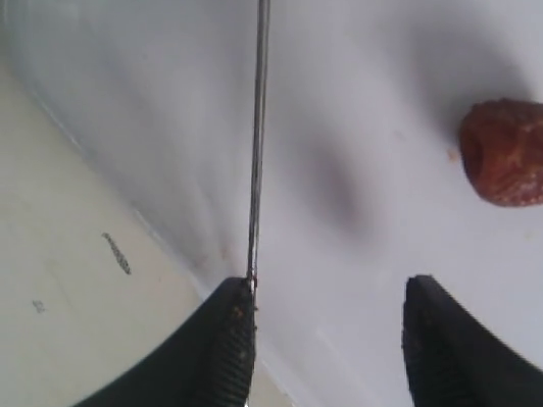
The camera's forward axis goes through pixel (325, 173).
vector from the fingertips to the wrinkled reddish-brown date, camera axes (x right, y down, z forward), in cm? (3.9, -3.7, -1.7)
